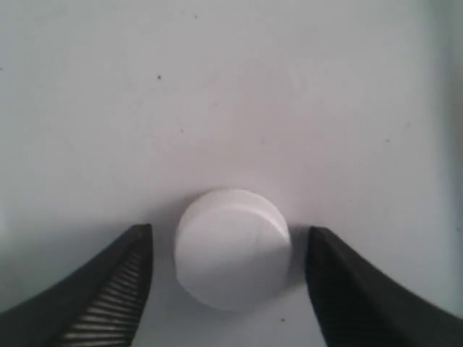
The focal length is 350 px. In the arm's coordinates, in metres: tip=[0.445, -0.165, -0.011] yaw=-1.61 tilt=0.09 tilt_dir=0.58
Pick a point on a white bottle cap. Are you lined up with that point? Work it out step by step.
White bottle cap: pixel (231, 249)
Going straight down, the gripper lands at: (235, 252)
Offset right in the picture: about 0.000 m
Offset up in the picture: about 0.007 m
Picture right, in the arm's axes = (cos(yaw), sin(yaw)) = (cos(-1.61), sin(-1.61)) = (-0.039, -0.999)
Picture up, in the arm's axes = (-sin(yaw), cos(yaw)) = (0.999, -0.039)
Move = offset right * picture right + offset up * picture up = 0.000 * (-0.039, -0.999) + 0.007 * (0.999, -0.039) = (0.007, 0.000) m
Target = tip + move = (0.445, -0.165) + (0.007, 0.000) = (0.452, -0.165) m
Length of the move = sqrt(0.007^2 + 0.000^2) = 0.007 m
Lined up (within 0.02 m)? 0.007 < 0.02, so yes
